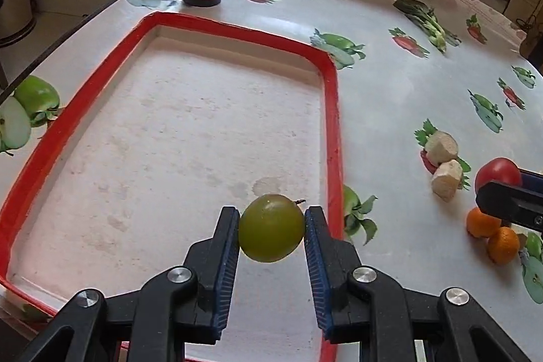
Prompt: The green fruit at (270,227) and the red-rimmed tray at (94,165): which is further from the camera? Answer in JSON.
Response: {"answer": "red-rimmed tray"}

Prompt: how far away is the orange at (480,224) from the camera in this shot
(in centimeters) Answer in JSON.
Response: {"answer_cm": 22.4}

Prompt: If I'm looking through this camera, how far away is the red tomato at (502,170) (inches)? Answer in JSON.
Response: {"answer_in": 5.5}

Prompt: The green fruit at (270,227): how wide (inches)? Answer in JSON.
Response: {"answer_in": 1.0}

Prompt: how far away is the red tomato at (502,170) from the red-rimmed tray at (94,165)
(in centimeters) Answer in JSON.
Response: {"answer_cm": 26.9}

